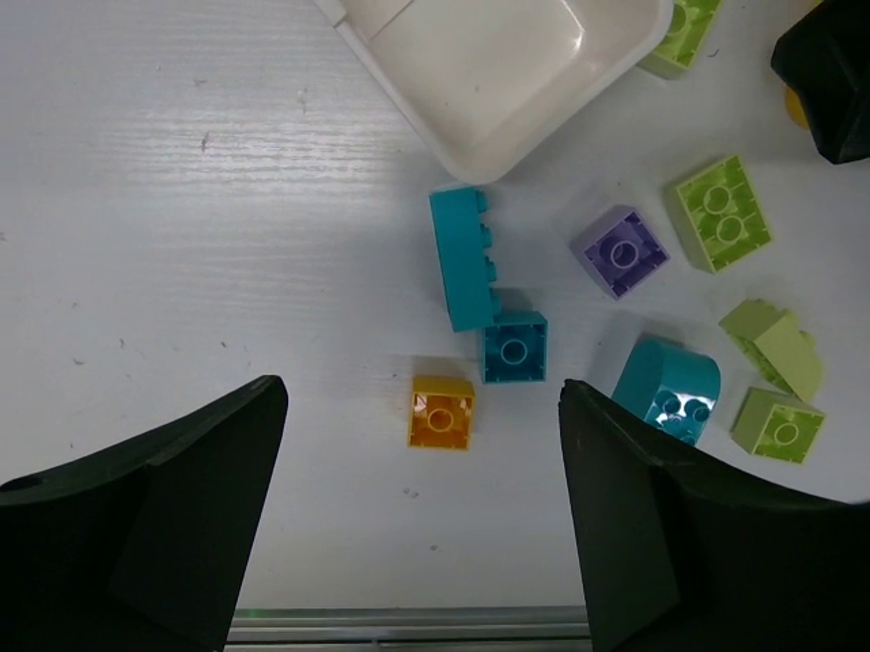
[request] Should the purple lego at (617, 250) go down or up in the frame in order to reach the orange-yellow lego at (442, 401)?
[reply] Down
[request] the move from the cyan lego at (669, 386) to the purple lego at (617, 250) in camera left/right, up/down, forward/back?
[reply] 25 millimetres to the left, 64 millimetres up and 0 millimetres back
[request] Compared with 60 millimetres, is the orange-yellow lego at (442, 401) narrower? Yes or no?
[reply] Yes
[request] The cyan lego at (669, 386) is the target. Which way does the orange-yellow lego at (442, 401) have to move in the image to reach it, right or left?
[reply] Right
[request] Is the purple lego at (617, 250) narrow enough for the jaws at an opening of 60 millimetres? Yes or no?
[reply] Yes
